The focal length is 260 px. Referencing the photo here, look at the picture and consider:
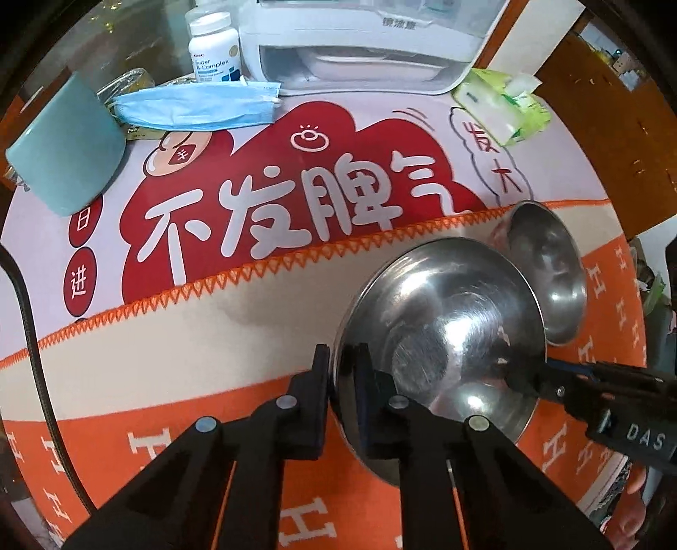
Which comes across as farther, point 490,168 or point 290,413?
point 490,168

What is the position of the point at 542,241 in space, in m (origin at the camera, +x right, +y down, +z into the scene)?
(0.165, -0.036, 0.159)

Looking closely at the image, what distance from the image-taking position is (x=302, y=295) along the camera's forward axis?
168mm

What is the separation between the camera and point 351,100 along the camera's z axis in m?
0.22

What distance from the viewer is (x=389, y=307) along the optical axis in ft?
0.40

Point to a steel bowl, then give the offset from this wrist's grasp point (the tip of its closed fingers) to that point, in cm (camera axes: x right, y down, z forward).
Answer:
(444, 339), offset (6.0, -0.6, 0.3)

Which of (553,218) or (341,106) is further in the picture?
(341,106)

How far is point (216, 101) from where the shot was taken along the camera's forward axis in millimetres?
164

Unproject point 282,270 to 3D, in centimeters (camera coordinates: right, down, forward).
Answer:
(-3.6, -1.1, 17.0)

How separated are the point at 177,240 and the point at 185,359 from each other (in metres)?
0.09

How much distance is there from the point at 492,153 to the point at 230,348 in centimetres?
32.6

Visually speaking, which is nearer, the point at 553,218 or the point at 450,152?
the point at 553,218

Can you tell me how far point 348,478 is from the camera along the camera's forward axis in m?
0.14

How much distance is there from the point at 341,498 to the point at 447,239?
7.02 inches

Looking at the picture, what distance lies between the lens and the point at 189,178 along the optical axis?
0.585 ft

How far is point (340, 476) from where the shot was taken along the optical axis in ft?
0.47

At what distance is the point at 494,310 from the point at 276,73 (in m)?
0.27

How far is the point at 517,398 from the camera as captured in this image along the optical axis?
0.11m
